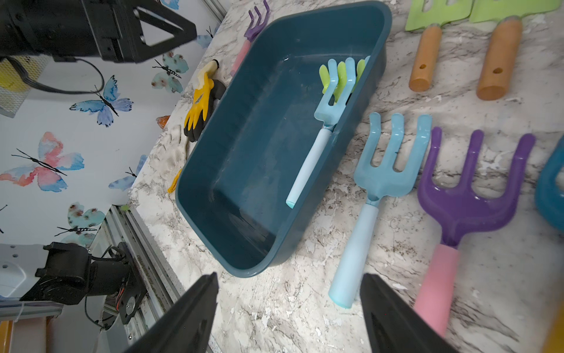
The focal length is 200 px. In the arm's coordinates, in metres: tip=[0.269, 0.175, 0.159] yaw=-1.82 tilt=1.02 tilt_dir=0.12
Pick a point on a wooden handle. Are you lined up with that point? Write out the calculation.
Wooden handle: pixel (427, 59)
Spot straight below the gripper: (351, 284)
Gap right in the image ≈ 0.122 m
Gap up in the image ≈ 0.220 m
Image right, in the arm's axes = (cos(yaw), sin(yaw)) = (cos(-1.82), sin(-1.82)) = (-0.247, -0.969)
Image up, in the arm's axes = (-sin(yaw), cos(yaw)) = (0.969, -0.247)
Move = gap right · image right + gap up · image up = 0.122 · (-0.247, -0.969) + 0.220 · (0.969, -0.247) = (0.183, -0.173) m
New position = tip + move = (0.269, 0.175) + (0.183, -0.173) = (0.452, 0.002) m
Distance to move = √(0.183² + (-0.173)²) = 0.252 m
Lined up (within 0.02 m)? 0.252 ≥ 0.02, so no
